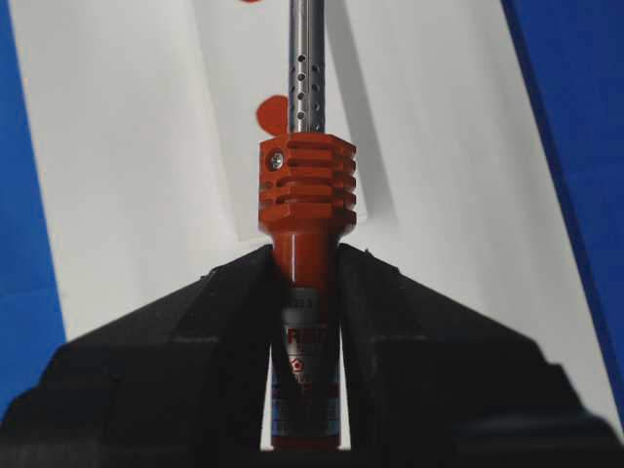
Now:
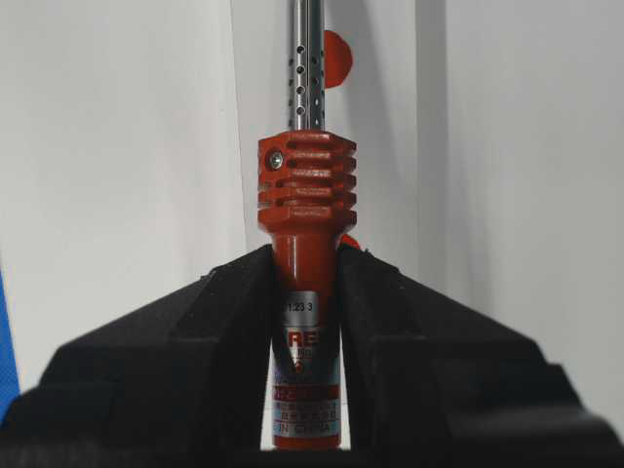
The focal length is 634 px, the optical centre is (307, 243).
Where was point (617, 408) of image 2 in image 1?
[541, 222]
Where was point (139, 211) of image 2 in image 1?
[142, 123]
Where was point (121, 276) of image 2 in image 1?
[131, 172]
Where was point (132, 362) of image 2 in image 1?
on the gripper
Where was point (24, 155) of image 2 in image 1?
[58, 97]
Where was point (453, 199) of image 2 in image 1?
[370, 80]
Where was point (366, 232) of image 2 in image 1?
hidden
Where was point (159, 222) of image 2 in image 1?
[156, 129]
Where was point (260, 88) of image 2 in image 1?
[218, 19]
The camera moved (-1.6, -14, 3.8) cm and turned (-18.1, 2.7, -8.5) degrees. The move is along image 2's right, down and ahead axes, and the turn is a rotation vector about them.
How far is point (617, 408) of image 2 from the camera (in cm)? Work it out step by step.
Same point in image 1: (541, 222)
Lens distortion: small
Without the rotation = (541, 222) rotated by (18.1, -2.7, 8.5) degrees = (535, 50)
Shift in y = 50 - 408 = -358 px
Pixels from centre = 50 - 243 = -193 px
Depth = (focal length * move down - pixels from centre * move ahead) / shift = (634 * (-14) - (-193) * 3.8) / (-358) = (-8876 - (-733.4)) / (-358) = -8142.6 / (-358) = 22.7 cm
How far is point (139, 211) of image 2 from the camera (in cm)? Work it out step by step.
Same point in image 1: (142, 123)
Lens distortion: small
Without the rotation = (142, 123) rotated by (18.1, -2.7, 8.5) degrees = (125, -139)
Shift in y = -139 - 211 = -350 px
Pixels from centre = -139 - 243 = -382 px
Depth = (focal length * move down - pixels from centre * move ahead) / shift = (634 * (-14) - (-382) * 3.8) / (-350) = (-8876 - (-1451.6)) / (-350) = -7424.4 / (-350) = 21.2 cm
